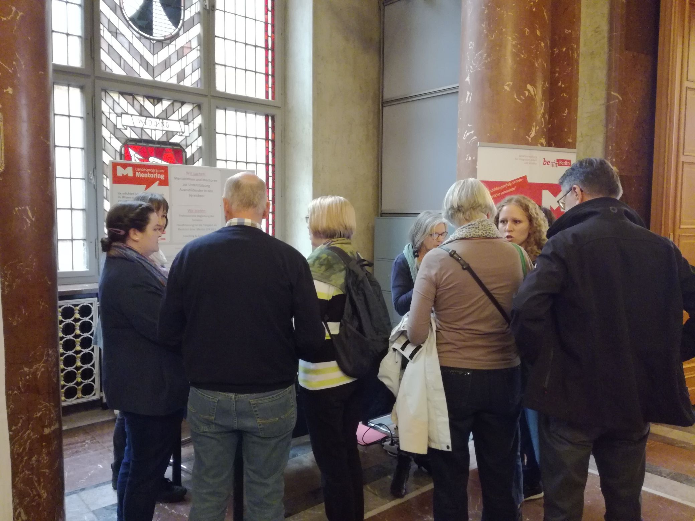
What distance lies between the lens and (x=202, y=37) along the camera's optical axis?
17.5 ft

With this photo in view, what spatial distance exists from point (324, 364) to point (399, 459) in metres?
1.12

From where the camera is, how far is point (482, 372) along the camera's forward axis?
2.01 m

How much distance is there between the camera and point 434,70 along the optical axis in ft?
18.7

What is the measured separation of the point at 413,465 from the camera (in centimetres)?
334

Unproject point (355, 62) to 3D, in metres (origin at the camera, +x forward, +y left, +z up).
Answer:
(6.09, -0.09, 2.22)

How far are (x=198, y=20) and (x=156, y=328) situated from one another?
425 cm

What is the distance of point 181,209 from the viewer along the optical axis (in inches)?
144

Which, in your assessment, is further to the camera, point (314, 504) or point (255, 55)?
point (255, 55)

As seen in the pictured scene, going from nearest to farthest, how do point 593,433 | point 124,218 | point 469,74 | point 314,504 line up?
point 593,433
point 124,218
point 314,504
point 469,74

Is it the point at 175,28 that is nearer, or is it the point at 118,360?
the point at 118,360

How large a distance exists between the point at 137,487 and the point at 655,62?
4.85 m

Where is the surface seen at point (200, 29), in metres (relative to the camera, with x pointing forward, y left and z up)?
(5.33, 1.44, 2.27)

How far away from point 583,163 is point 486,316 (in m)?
0.66

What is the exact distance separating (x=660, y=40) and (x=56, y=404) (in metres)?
4.84

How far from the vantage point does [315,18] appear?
5.64 metres

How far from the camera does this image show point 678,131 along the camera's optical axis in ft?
14.2

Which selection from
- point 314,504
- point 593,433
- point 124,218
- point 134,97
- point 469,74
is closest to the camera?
point 593,433

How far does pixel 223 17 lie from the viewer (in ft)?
18.1

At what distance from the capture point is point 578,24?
437cm

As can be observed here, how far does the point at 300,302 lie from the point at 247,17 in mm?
4736

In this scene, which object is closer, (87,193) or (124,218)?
(124,218)

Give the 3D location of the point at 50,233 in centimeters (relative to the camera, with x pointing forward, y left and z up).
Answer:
(210, 114, 10)
